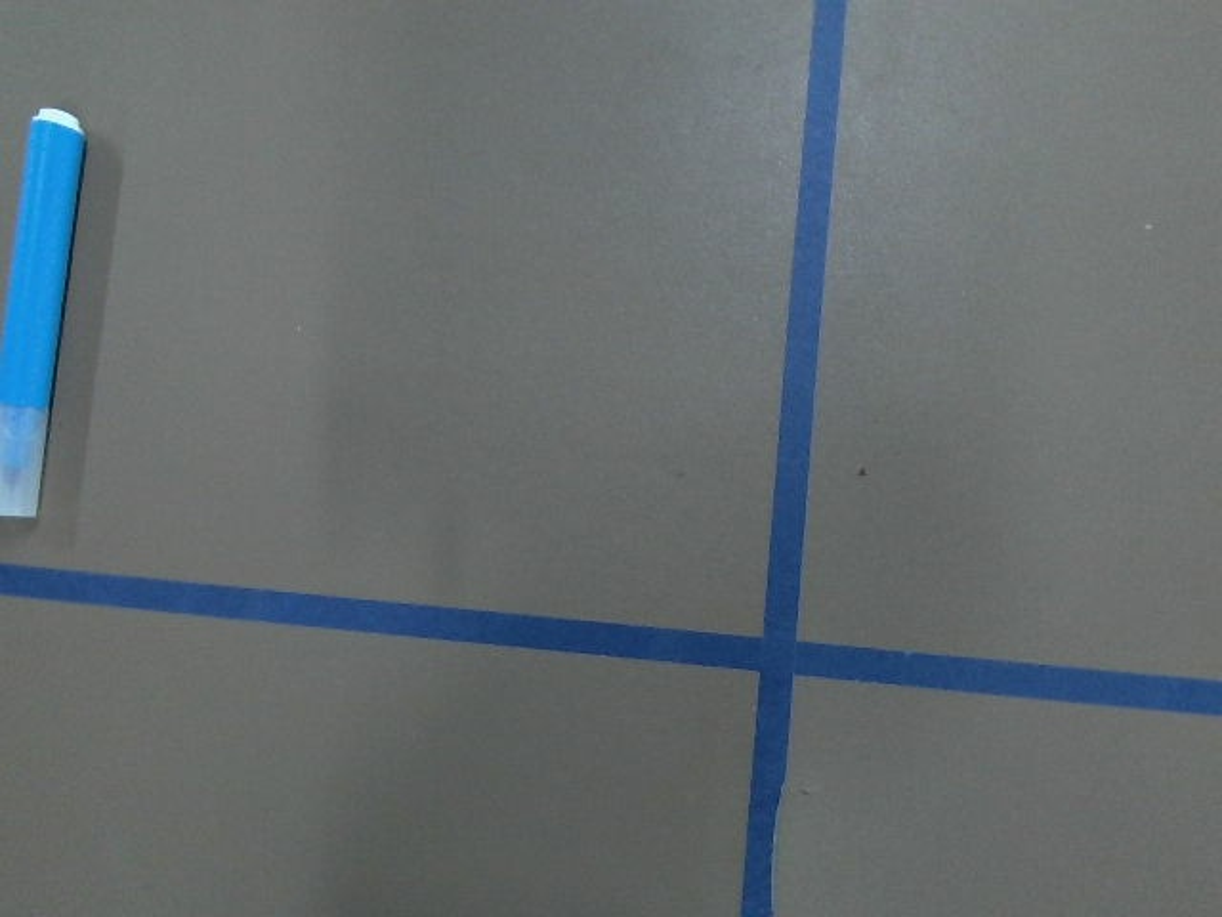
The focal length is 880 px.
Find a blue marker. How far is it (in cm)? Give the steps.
Location: (58, 138)
Edges: (7, 515), (59, 112)
Span in the image = sqrt((59 - 7)^2 + (515 - 112)^2) = 406 px
Actual span: about 13.3 cm
Depth = focal length * actual span / span in the image = 880 * 13.3 / 406 = 28.8 cm
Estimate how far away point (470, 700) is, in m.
0.271
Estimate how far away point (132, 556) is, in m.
0.284
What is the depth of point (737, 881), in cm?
26.0
